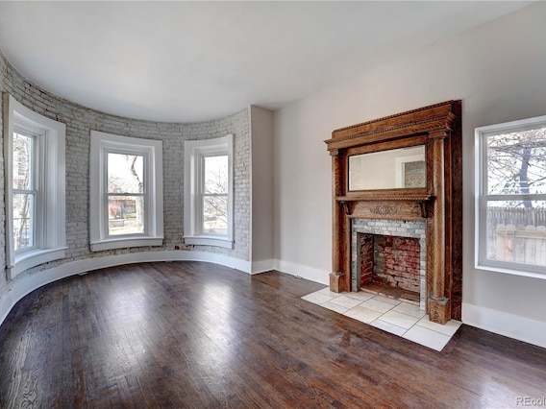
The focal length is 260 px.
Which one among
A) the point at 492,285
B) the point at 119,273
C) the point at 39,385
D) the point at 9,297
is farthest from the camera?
the point at 119,273

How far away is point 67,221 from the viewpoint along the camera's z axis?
437 centimetres

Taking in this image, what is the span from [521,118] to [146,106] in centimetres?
501

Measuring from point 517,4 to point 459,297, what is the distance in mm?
2771

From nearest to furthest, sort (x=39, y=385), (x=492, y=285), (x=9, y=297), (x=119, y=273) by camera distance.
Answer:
1. (x=39, y=385)
2. (x=492, y=285)
3. (x=9, y=297)
4. (x=119, y=273)

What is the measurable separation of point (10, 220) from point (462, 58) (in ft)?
17.4

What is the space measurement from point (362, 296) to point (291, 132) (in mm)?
2810

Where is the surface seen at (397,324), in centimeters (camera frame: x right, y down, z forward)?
(128, 123, 270)

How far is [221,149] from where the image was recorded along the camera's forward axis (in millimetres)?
5409

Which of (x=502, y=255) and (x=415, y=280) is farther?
(x=415, y=280)

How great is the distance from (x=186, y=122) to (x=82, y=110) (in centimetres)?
182

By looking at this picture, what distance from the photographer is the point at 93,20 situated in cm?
240

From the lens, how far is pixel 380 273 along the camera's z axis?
152 inches

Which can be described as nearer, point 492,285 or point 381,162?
point 492,285

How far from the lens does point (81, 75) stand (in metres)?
3.40

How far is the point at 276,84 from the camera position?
12.3ft

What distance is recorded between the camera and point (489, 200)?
2578 mm

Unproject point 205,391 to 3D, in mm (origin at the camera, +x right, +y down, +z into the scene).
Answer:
(-457, 1256, 1752)

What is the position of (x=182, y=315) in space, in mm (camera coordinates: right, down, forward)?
(-1017, 1240, 2911)

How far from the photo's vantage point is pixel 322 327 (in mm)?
2637

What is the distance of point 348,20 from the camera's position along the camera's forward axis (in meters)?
2.46

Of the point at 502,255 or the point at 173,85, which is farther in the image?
the point at 173,85

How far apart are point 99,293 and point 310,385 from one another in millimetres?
3185
